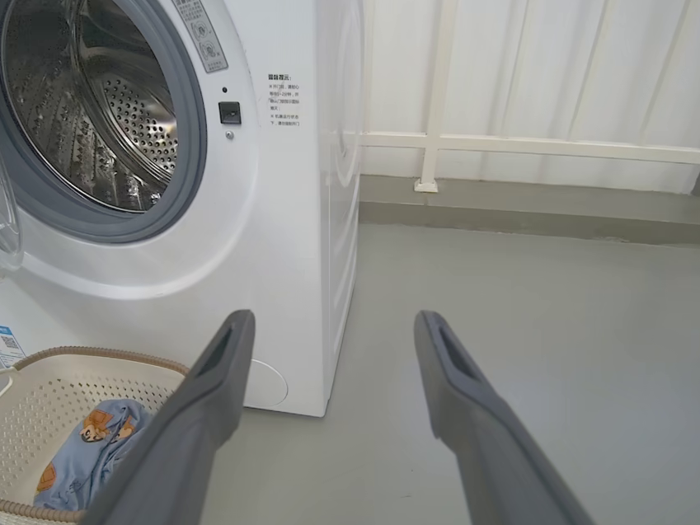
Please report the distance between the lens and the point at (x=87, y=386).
562mm

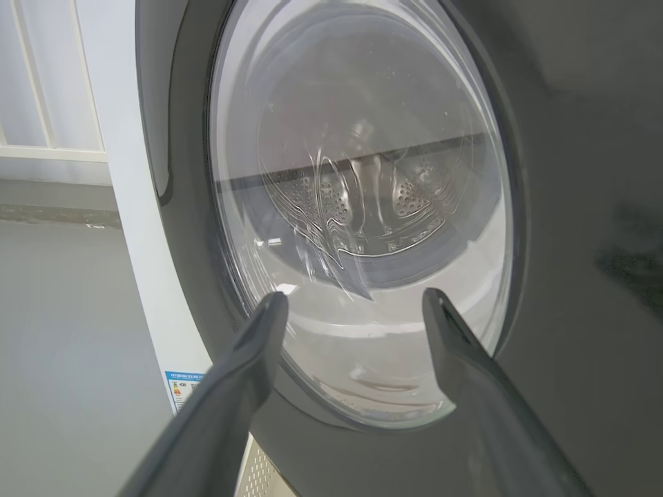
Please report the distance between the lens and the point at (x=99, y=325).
791mm

